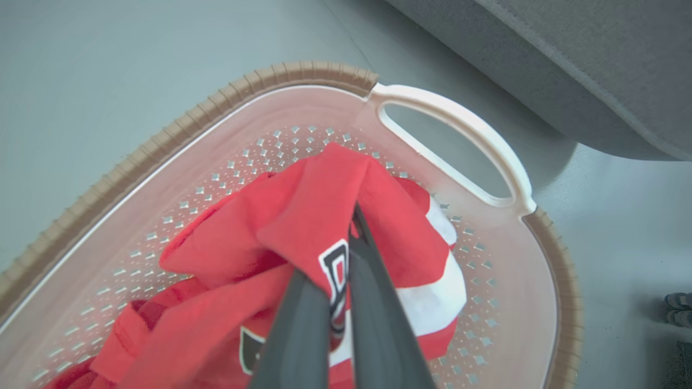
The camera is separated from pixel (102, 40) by thirty-one centimetres.
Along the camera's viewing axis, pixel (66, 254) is twelve centimetres out.
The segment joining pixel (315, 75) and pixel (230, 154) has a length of eight centimetres.
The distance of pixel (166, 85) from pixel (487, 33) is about thirty-six centimetres.
